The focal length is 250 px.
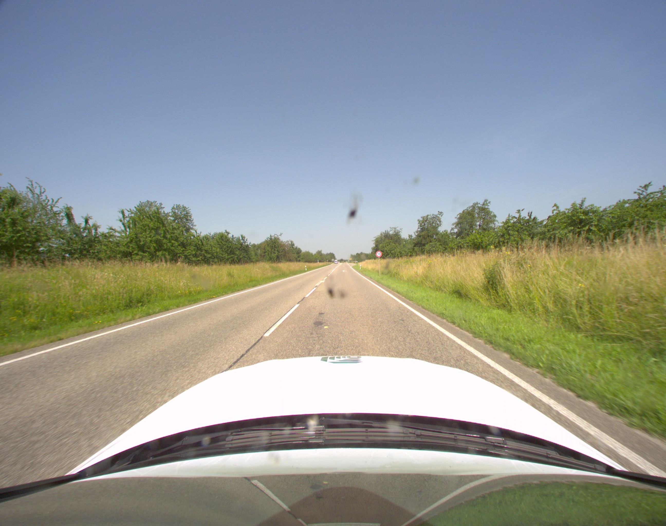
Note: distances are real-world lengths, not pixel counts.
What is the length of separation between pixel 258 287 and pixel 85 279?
27.3 ft

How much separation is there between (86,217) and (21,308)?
46.7 ft

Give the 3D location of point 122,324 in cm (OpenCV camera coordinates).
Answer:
(-584, 169, 677)

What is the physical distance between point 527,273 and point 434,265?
9.46m

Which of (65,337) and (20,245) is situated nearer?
(65,337)

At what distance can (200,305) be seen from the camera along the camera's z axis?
963 cm

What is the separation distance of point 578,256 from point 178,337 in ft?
35.4

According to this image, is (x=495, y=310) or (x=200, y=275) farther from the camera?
(x=200, y=275)

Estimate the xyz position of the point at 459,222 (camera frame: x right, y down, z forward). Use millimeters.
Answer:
(24372, -7713, 50085)

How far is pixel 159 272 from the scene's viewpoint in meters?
14.0

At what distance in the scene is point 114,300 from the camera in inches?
357

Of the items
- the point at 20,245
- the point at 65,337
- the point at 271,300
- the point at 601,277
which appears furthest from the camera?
the point at 20,245

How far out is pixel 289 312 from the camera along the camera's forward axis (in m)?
7.91

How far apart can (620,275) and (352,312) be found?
5.96 meters

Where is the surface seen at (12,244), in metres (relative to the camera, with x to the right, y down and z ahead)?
(-16.54, -0.88, 12.66)

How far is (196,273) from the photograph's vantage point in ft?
54.2

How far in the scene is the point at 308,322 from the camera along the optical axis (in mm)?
6571

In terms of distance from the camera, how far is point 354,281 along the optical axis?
20.0 metres

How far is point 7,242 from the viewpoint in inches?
499

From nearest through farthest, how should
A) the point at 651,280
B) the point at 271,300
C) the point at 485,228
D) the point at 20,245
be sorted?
1. the point at 651,280
2. the point at 271,300
3. the point at 20,245
4. the point at 485,228

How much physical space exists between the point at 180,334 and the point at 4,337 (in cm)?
420

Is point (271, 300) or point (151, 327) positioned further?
point (271, 300)

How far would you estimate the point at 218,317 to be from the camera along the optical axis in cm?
736
